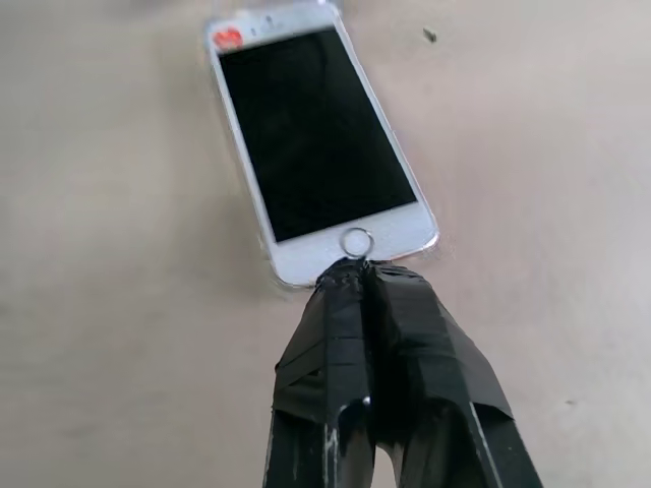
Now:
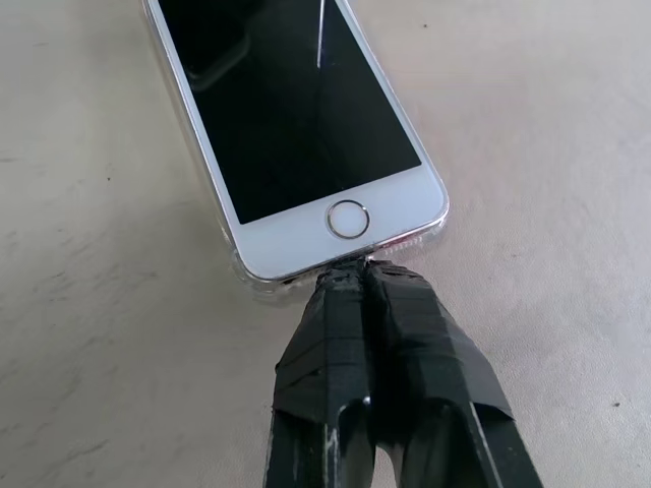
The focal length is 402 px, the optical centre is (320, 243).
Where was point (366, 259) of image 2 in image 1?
on the gripper
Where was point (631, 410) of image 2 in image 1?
[585, 408]
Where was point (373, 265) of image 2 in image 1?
on the gripper
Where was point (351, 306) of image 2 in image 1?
on the gripper
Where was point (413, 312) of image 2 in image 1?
on the gripper
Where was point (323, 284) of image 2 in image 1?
on the gripper
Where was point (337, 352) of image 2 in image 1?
on the gripper
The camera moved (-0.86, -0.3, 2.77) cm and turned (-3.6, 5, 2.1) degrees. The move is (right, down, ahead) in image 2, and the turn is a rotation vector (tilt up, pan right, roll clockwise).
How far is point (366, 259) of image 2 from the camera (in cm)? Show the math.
Match in image 1: it moves with the camera, so can't triangulate
Depth by eye ≈ 10.4 cm
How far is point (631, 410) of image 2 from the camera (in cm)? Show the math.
Match in image 1: (585, 408)
Lens distortion: small
Without the rotation = (585, 408) rotated by (3.6, -5, -2.1) degrees = (537, 363)
Parallax in x = 537 - 631 = -94 px
Pixels from centre = 537 - 320 = 217 px
Depth = (focal length * move right - pixels from centre * move ahead) / parallax = (402 * (-0.86) - 217 * 2.77) / (-94) = (-345.72 - 601.09) / (-94) = -946.81 / (-94) = 10.1 cm
